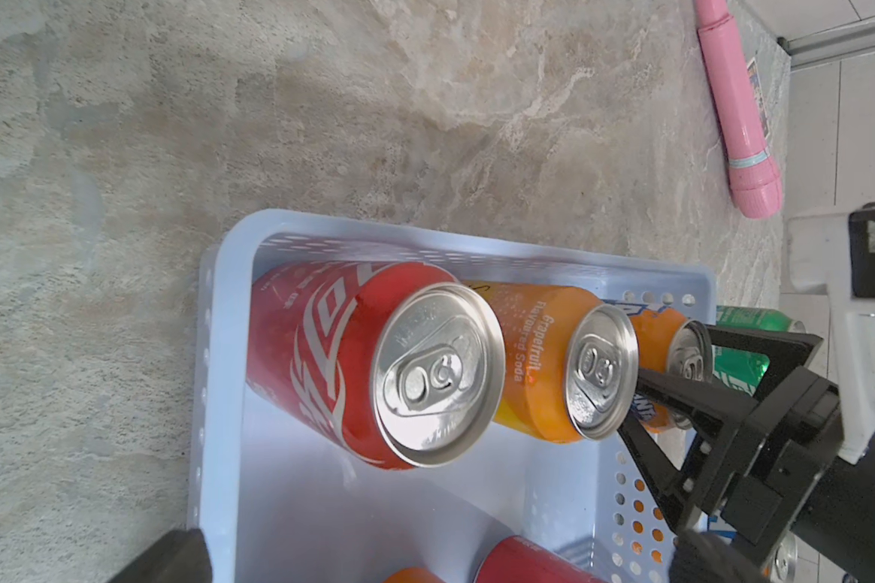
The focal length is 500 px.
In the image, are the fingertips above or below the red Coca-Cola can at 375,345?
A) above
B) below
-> B
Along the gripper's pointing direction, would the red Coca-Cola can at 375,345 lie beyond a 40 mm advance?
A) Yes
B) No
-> A
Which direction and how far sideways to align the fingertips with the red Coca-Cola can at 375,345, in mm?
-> Left by 19 mm
